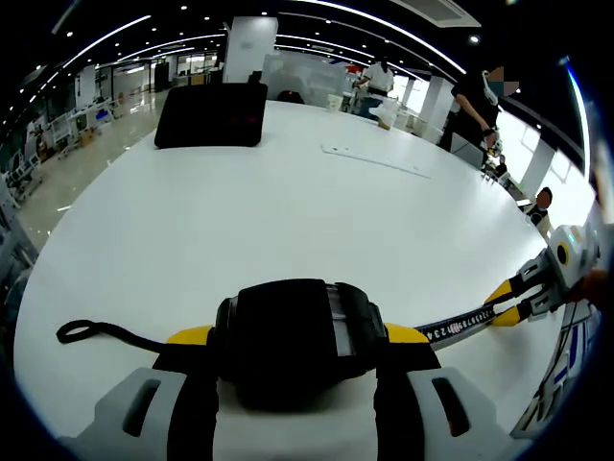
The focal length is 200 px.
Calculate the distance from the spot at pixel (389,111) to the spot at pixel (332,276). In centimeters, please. About 88.2 centimeters.
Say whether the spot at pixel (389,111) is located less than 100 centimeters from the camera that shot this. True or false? True.
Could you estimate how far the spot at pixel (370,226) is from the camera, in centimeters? That's 25.7 centimeters.
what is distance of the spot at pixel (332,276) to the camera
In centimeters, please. The spot at pixel (332,276) sits about 19.2 centimeters away.
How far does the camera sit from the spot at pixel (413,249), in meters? Around 0.242 meters.
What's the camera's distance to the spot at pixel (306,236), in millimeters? Estimated at 223 millimeters.
